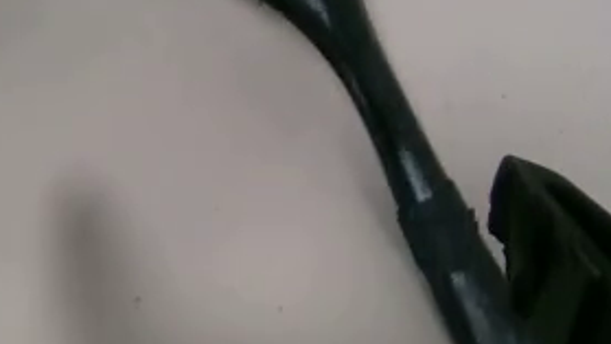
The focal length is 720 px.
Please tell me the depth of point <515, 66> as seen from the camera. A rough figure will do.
20 centimeters
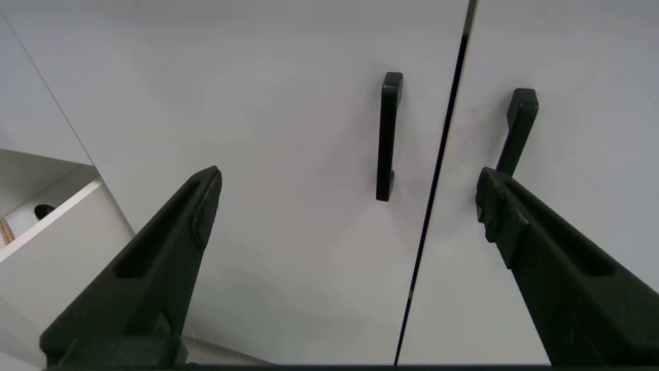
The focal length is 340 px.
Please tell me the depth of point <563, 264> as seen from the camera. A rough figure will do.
8 centimeters
